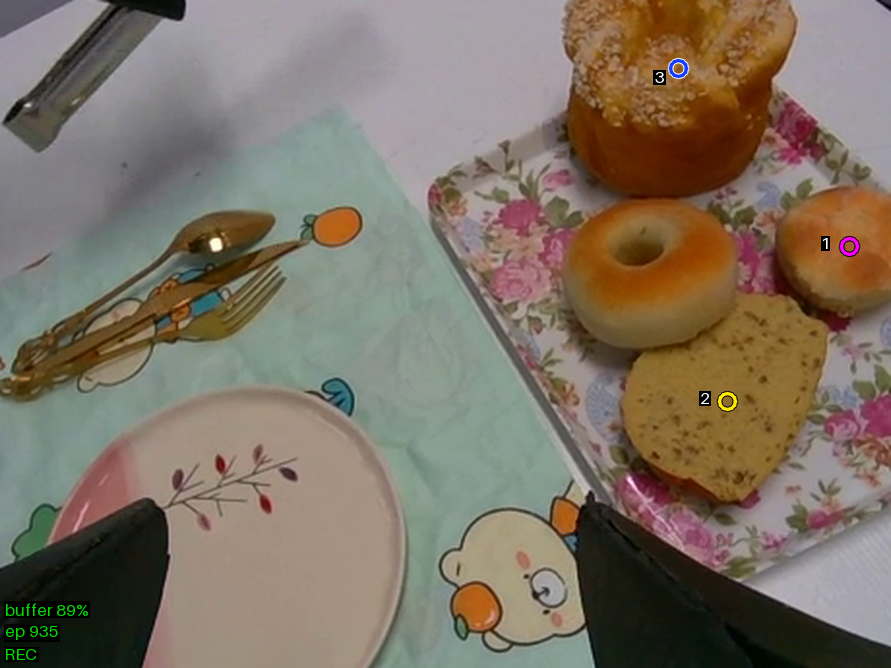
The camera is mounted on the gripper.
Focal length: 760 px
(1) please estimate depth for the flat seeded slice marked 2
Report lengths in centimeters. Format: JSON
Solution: {"result_cm": 35.3}
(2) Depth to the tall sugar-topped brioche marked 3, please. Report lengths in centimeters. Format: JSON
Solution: {"result_cm": 36.9}
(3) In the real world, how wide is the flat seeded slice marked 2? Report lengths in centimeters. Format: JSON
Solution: {"result_cm": 7.1}
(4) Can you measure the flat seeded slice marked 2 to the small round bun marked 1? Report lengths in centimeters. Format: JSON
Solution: {"result_cm": 9.7}
